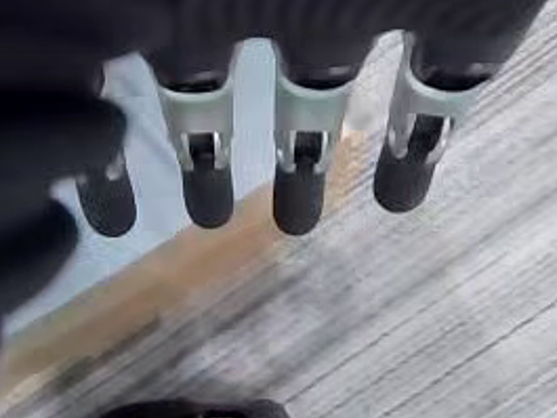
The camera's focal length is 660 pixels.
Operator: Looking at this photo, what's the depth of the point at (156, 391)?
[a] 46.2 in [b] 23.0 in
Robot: b
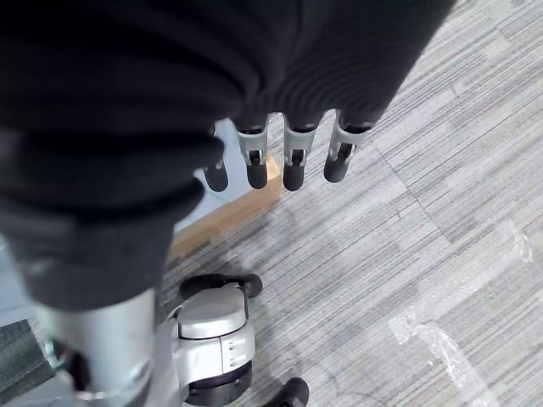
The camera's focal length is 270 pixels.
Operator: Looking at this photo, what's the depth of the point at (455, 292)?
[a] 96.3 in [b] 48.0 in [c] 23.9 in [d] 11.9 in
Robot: c
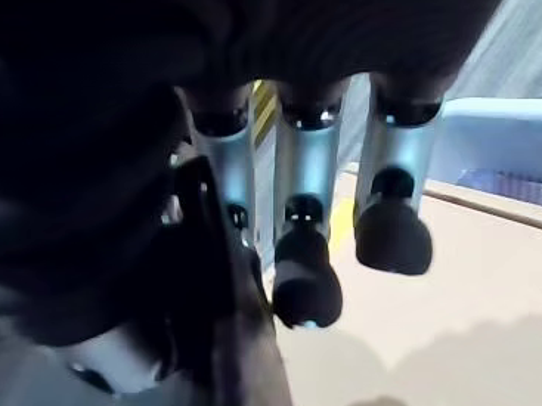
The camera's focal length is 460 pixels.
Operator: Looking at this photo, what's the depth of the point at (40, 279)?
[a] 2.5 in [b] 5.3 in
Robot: a
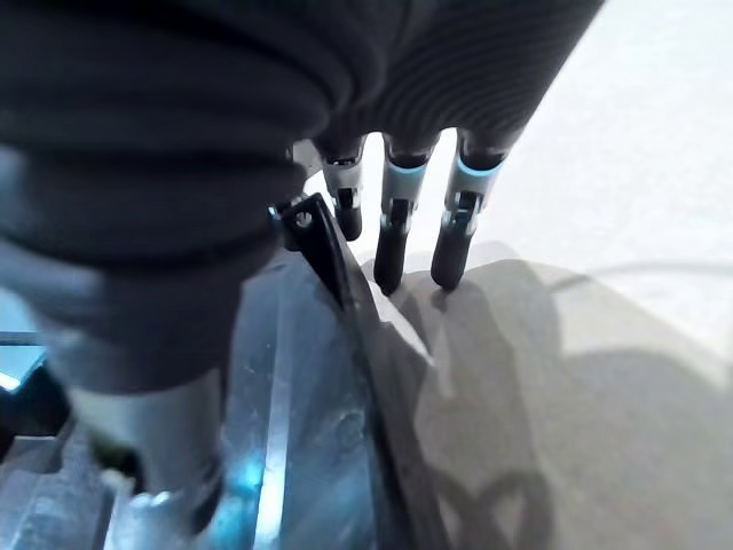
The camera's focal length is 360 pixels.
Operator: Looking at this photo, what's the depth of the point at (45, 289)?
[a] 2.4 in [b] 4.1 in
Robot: a
